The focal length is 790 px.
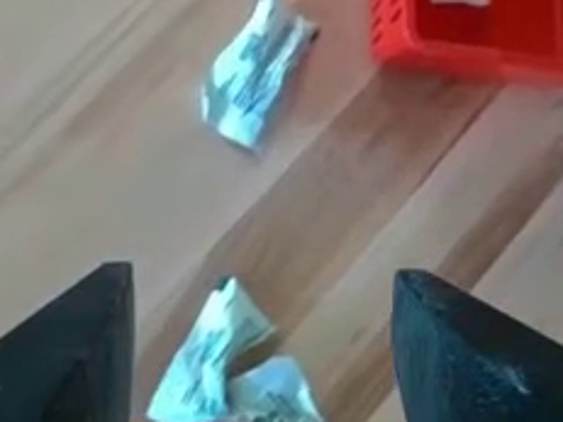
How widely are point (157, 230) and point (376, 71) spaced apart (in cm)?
11.3

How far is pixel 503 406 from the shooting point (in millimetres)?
80

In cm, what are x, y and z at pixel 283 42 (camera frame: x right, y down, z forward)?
(0.0, -6.7, 31.5)

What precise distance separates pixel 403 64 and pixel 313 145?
0.158 ft

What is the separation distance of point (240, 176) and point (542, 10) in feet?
0.513

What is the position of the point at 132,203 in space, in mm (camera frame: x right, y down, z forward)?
(-56, -3, 291)

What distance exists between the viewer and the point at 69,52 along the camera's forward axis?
0.290 m

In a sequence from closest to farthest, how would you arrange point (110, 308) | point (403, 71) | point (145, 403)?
point (110, 308), point (145, 403), point (403, 71)

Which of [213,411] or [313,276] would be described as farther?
[313,276]

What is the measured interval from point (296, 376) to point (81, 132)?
118mm

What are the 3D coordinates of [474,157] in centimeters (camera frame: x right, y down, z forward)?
(7.9, -2.3, 33.6)

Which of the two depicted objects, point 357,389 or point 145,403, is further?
point 357,389

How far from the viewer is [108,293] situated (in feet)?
0.315

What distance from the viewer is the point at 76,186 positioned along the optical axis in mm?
285

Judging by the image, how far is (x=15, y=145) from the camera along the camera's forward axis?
28.0 cm

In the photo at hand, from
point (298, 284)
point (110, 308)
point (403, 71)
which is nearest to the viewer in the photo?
point (110, 308)

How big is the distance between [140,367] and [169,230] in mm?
51

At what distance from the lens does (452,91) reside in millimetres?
337

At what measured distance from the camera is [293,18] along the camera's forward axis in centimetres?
31.8

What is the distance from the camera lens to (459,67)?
326 mm

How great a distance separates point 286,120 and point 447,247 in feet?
0.272

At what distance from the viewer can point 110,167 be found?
290 mm

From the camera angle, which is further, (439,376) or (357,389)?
(357,389)
